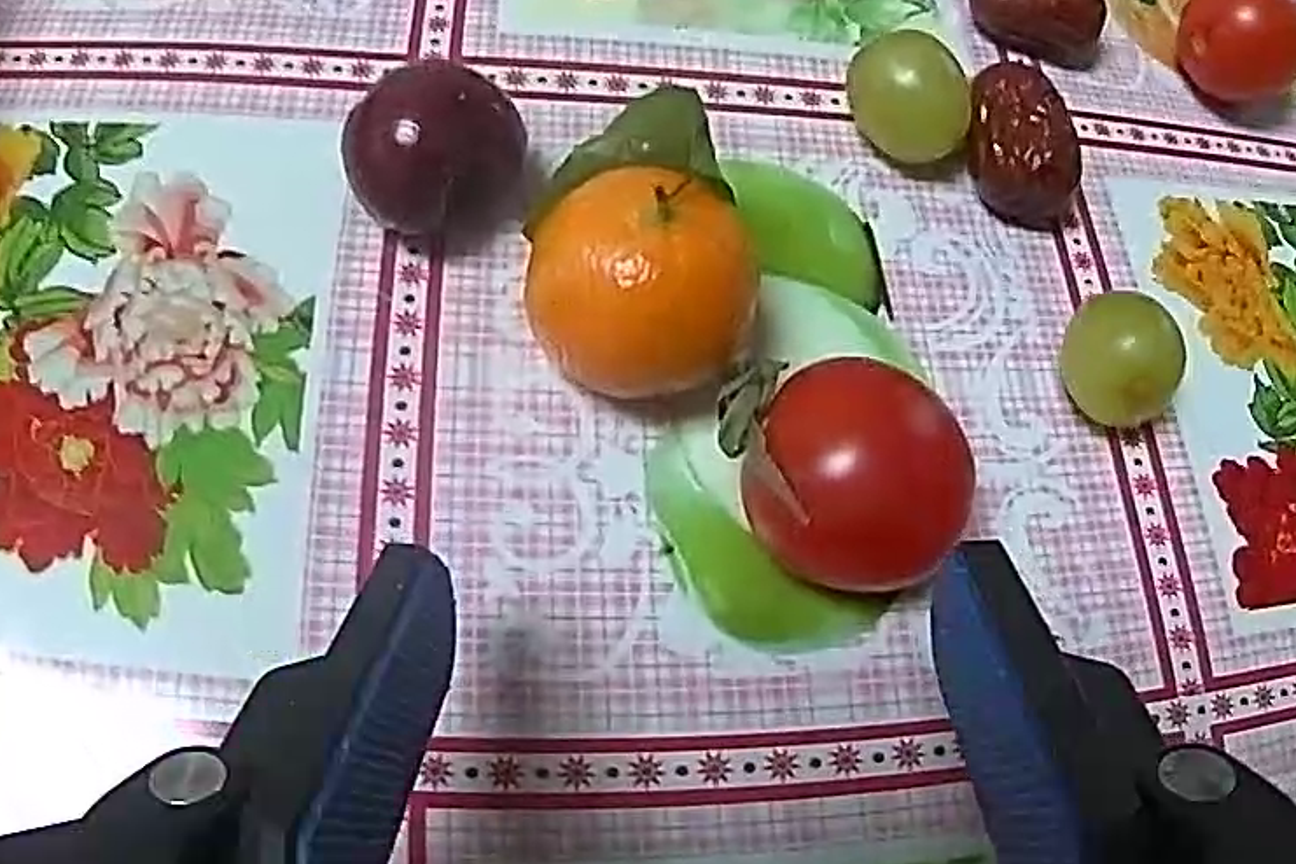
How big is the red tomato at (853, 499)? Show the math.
Real size ≈ 3.1 cm
Edge pixels: (819, 583), (905, 372)
Size in pixels = √((905 − 819)² + (583 − 372)²) = 228 px
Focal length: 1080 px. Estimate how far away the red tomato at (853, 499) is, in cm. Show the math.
Distance from the camera = focal length × real size / size in pixels = 1080 × 3.1 / 228 = 14.7 cm
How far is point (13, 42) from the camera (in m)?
0.178
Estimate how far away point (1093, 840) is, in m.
0.071
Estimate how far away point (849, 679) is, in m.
0.148
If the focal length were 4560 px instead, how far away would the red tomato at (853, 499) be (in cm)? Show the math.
Distance from the camera = focal length × real size / size in pixels = 4560 × 3.1 / 228 = 62.0 cm
